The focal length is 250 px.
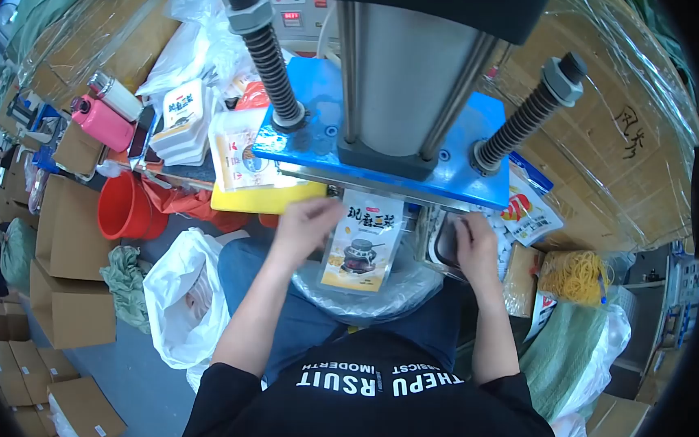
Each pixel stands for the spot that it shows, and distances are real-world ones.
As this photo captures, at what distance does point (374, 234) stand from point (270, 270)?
0.153 meters

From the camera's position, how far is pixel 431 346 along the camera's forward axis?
448 mm

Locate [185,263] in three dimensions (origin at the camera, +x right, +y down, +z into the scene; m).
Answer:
(-0.506, 0.149, 0.650)

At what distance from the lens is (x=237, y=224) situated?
3.555 ft

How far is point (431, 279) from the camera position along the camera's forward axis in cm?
48.6

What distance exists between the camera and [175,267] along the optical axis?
640 millimetres

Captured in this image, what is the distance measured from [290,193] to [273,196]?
3.0 centimetres

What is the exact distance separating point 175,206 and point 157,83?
0.393 m

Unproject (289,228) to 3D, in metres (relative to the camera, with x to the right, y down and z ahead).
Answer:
(-0.077, 0.014, 0.313)

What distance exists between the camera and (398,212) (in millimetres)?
372

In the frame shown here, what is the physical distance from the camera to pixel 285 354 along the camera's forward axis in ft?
1.396

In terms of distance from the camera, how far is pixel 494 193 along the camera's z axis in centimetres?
19.3

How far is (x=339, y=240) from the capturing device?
0.350 metres

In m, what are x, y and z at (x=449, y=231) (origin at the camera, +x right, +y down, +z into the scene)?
(0.174, 0.024, 0.411)

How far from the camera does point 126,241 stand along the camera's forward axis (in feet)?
3.743

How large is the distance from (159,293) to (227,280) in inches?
15.20
